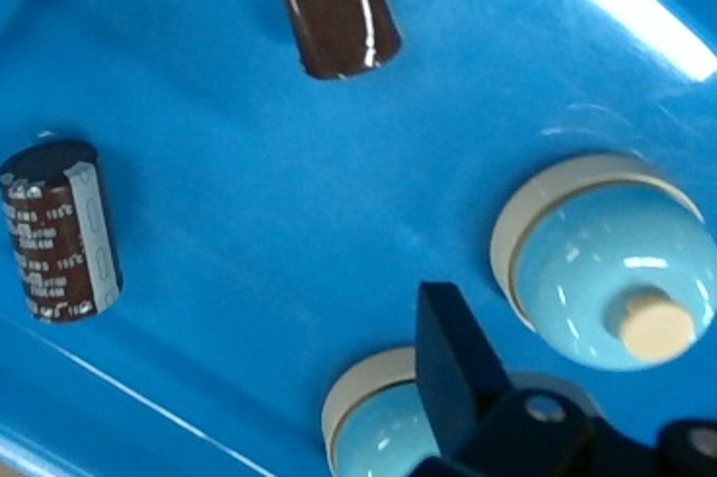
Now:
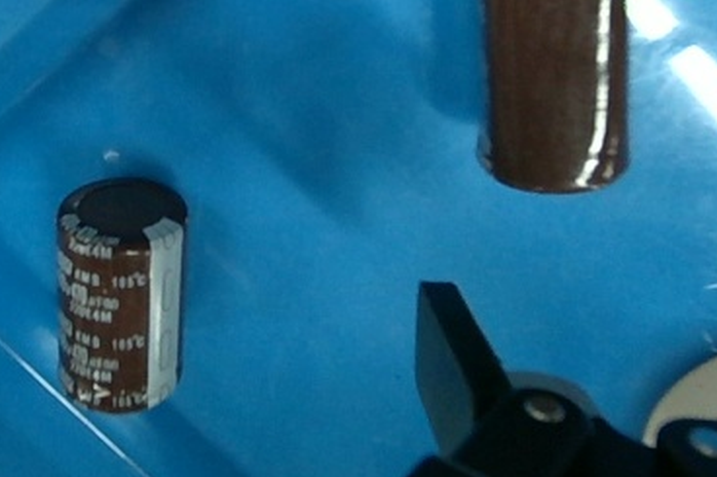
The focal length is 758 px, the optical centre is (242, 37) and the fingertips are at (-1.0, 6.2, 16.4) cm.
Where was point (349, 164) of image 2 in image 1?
[216, 92]
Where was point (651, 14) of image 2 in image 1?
out of view
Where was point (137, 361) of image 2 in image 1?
[80, 275]
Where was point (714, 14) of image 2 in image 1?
out of view
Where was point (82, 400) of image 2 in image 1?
[47, 316]
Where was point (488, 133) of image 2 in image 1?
[297, 44]
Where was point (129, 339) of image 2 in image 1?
[70, 258]
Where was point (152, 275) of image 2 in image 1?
[77, 205]
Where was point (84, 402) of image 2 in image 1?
[48, 318]
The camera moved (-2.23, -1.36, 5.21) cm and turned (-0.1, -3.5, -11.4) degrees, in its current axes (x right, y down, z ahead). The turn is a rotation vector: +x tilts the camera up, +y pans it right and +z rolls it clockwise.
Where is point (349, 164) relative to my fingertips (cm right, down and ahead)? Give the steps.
Match in image 1: (216, 92)
Lens distortion: small
Corrected for the turn = (216, 92) rotated by (0.1, 3.5, 11.4) degrees = (252, 89)
Parallax in x = 252 - 349 = -97 px
Pixels from centre = 252 - 242 = 10 px
Depth = (focal length * move right - pixels from centre * move ahead) / parallax = (758 * (-2.23) - 10 * 5.21) / (-97) = (-1690.34 - 52.1) / (-97) = -1742.44 / (-97) = 18.0 cm
Right of the camera = (x - centre x) * depth / focal length = (349 - 242) * 18.0 / 758 = 2.5 cm
Down from the camera = (y - centre y) * depth / focal length = (164 - 37) * 18.0 / 758 = 3.0 cm
From the fingertips = (right, down, depth) - fingertips = (2.5, 3.0, 18.0) - (-1.0, 6.2, 16.4) = (3.5, -3.2, 1.6) cm
If I closed now, would that point be between the fingertips? no
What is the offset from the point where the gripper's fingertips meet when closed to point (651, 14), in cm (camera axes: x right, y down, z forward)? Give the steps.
Match in image 1: out of view, so can't triangulate
Depth ~ 15.8 cm
Right of the camera = (x - centre x) * depth / focal length = (651 - 242) * 15.8 / 758 = 8.5 cm
Down from the camera = (y - centre y) * depth / focal length = (14 - 37) * 15.8 / 758 = -0.5 cm
From the fingertips = (right, down, depth) - fingertips = (8.5, -0.5, 15.8) - (-1.0, 6.2, 16.4) = (9.5, -6.7, -0.6) cm
If I closed now, would that point be between the fingertips? no
